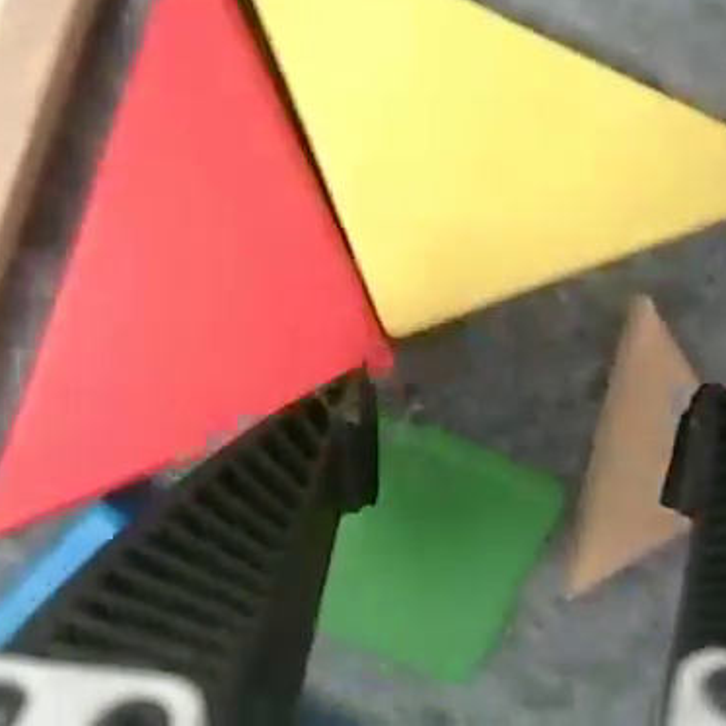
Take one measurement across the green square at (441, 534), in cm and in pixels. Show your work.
Actual span ≈ 3.6 cm
Opposite edges: (389, 660), (479, 446)
Span in the image = √((479 − 389)² + (660 − 446)²) = 232 px
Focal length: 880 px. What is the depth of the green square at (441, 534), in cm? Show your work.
Depth = focal length × actual span ÷ span in the image = 880 × 3.6 ÷ 232 = 13.7 cm
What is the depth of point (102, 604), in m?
0.082
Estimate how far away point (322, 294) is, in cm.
12.9
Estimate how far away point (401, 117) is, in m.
0.128
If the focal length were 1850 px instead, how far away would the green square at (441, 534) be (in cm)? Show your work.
Depth = focal length × actual span ÷ span in the image = 1850 × 3.6 ÷ 232 = 28.7 cm
